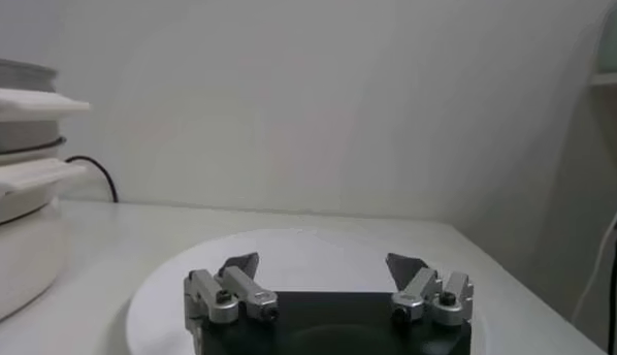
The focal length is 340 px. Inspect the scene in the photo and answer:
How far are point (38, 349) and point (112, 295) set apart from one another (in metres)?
0.08

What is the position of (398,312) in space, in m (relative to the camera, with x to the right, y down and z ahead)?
(0.039, 0.058, 0.145)

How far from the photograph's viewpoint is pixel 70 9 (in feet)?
1.88

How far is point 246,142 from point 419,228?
345 millimetres

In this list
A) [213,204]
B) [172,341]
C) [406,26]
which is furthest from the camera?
[213,204]

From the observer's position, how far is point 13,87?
0.28 meters

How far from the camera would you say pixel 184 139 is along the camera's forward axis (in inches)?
24.10

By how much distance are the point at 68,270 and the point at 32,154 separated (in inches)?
6.21

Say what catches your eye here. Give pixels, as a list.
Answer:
- steamer (10, 195)
- bare plate (176, 289)

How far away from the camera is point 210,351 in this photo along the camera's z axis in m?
0.13

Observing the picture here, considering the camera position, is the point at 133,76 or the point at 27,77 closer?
the point at 27,77

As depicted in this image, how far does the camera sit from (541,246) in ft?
2.16

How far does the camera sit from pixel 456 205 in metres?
0.64

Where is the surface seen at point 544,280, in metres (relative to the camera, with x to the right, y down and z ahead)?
(0.476, 0.207, 0.676)

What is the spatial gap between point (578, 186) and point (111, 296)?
2.532 ft

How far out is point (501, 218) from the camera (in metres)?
0.65

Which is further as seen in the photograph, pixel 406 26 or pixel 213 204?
pixel 213 204

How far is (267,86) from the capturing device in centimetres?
59.2
